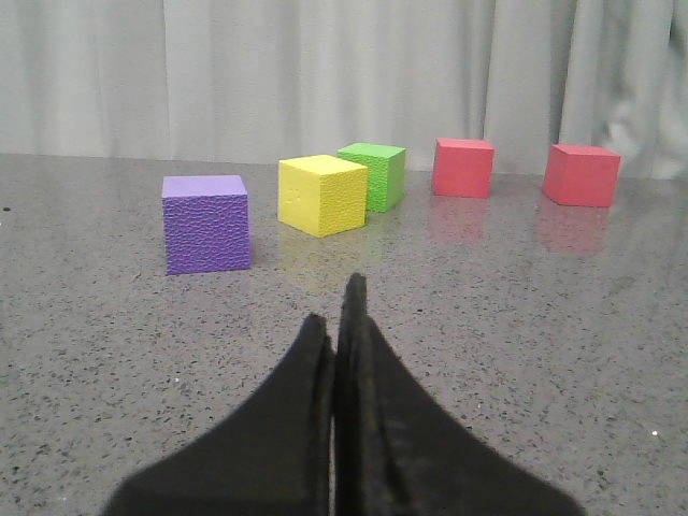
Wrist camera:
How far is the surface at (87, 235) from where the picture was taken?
around 460 millimetres
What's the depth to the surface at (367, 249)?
around 459 millimetres
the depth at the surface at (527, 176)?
around 747 millimetres
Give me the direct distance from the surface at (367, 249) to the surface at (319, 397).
around 367 millimetres
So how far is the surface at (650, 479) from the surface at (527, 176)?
around 569 millimetres
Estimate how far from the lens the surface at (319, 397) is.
around 93 millimetres
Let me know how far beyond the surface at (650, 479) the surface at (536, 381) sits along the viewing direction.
around 64 millimetres
